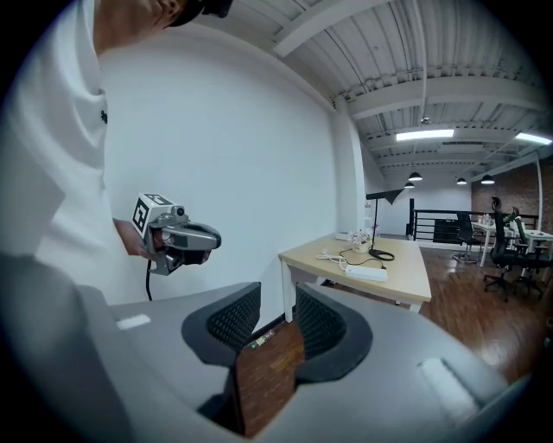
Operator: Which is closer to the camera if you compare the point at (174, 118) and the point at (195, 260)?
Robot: Looking at the point at (174, 118) and the point at (195, 260), what sits nearer the lens is the point at (195, 260).
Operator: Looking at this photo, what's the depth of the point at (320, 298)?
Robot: From the viewpoint of this photo, the point at (320, 298) is 7.7 cm away.
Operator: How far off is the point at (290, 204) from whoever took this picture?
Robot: The distance from the camera to the point at (290, 204) is 115.0 cm.
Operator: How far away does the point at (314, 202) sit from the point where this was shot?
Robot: The distance between the lens and the point at (314, 202) is 138.8 cm.
